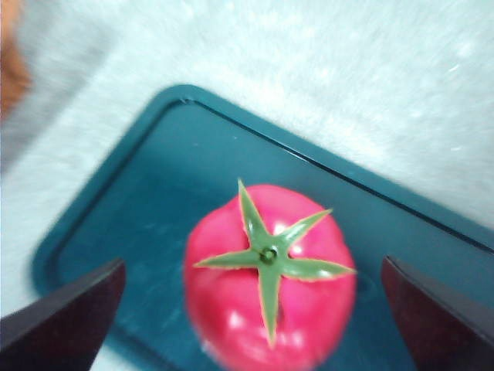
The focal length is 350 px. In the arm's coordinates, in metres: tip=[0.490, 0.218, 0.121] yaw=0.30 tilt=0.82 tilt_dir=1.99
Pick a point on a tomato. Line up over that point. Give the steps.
Tomato: pixel (269, 285)
Spot straight below the gripper: (258, 272)
Error right in the picture: about 0.005 m
Error up in the picture: about -0.005 m
Picture right, in the arm's axes = (cos(yaw), sin(yaw)) = (cos(0.30), sin(0.30)) = (0.955, 0.296)
Picture up, in the arm's axes = (-sin(yaw), cos(yaw)) = (-0.296, 0.955)
Move = error right * picture right + error up * picture up = 0.005 * (0.955, 0.296) + (-0.005) * (-0.296, 0.955) = (0.006, -0.003) m
New position = tip + move = (0.490, 0.218) + (0.006, -0.003) = (0.496, 0.215) m
Length of the move = sqrt(0.006^2 + (-0.003)^2) = 0.007 m
Lined up already (within 0.02 m)? 0.007 < 0.02, so yes
